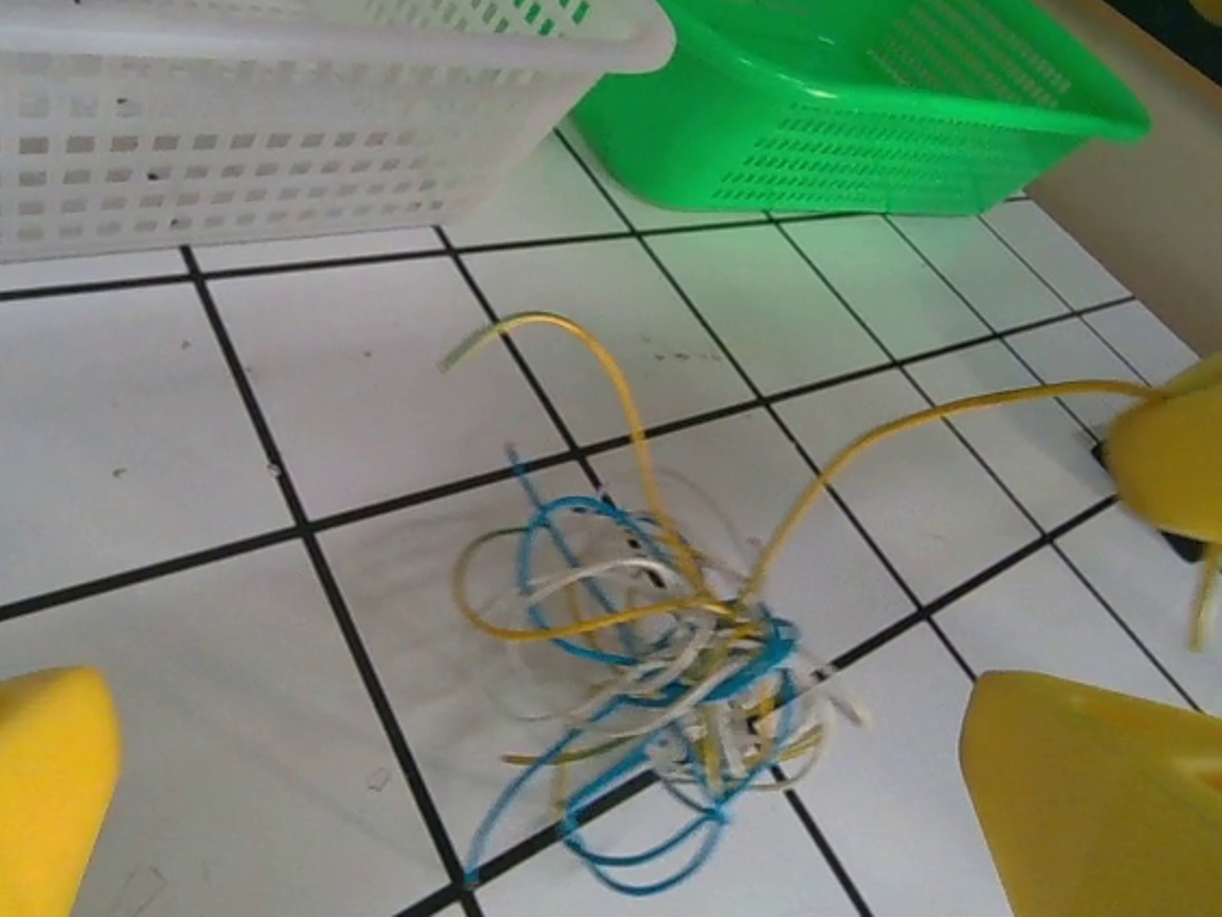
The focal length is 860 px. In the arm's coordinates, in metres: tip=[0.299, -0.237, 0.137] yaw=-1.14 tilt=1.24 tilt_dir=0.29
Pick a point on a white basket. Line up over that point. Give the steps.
White basket: pixel (87, 61)
Going straight down, the gripper lands: below the picture
Gap right in the picture ~ -0.094 m
Gap up in the picture ~ 0.145 m
Picture right, in the arm's axes = (cos(yaw), sin(yaw)) = (cos(-1.14), sin(-1.14)) = (0.418, -0.909)
Picture up, in the arm's axes = (-sin(yaw), cos(yaw)) = (0.909, 0.418)
Move = gap right * picture right + gap up * picture up = -0.094 * (0.418, -0.909) + 0.145 * (0.909, 0.418) = (0.093, 0.146) m
Target = tip + move = (0.299, -0.237) + (0.093, 0.146) = (0.392, -0.091) m
Distance to move = sqrt(0.093**2 + 0.146**2) = 0.173 m
Already lined up (within 0.02 m)? 0.173 >= 0.02, so no
